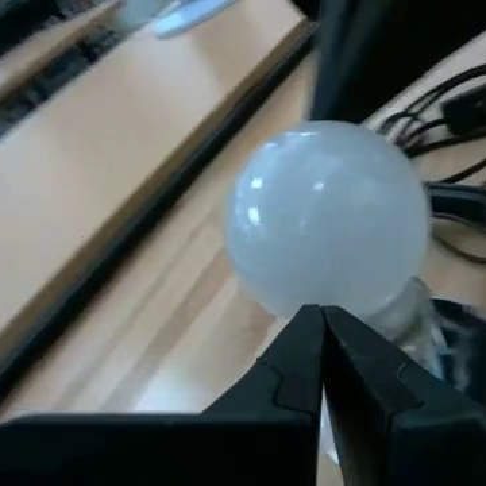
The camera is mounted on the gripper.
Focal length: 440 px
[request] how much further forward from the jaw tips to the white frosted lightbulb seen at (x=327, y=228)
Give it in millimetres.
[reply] Estimated 7 millimetres.
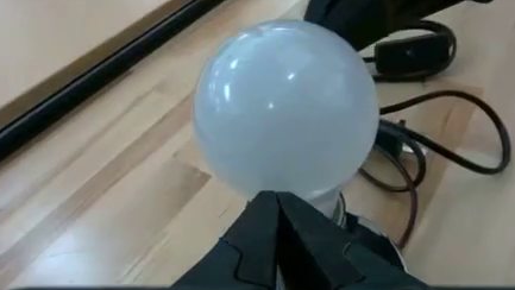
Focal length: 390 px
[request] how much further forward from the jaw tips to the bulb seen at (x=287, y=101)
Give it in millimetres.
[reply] Estimated 11 millimetres.
